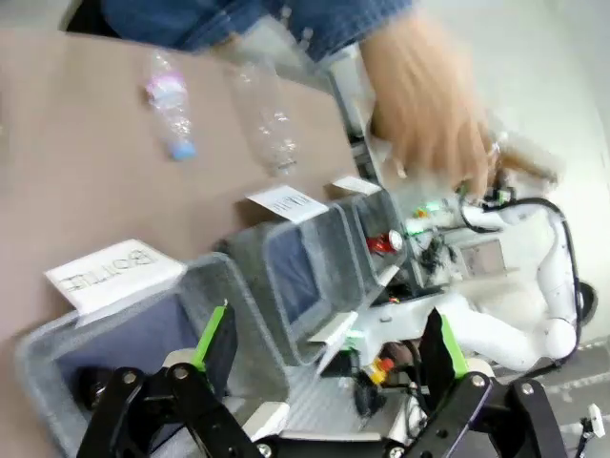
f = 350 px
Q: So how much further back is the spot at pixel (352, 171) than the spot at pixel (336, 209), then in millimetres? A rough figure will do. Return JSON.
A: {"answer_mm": 372}
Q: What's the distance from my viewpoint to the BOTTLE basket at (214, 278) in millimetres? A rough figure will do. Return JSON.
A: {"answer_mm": 442}
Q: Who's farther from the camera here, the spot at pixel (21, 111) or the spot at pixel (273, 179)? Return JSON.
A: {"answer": "spot at pixel (273, 179)"}
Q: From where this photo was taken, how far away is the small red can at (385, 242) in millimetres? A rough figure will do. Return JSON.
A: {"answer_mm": 927}
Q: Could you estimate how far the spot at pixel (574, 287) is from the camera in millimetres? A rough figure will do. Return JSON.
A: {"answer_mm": 722}
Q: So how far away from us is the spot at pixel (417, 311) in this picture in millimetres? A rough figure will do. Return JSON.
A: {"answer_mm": 949}
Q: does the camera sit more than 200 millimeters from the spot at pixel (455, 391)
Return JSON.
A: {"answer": false}
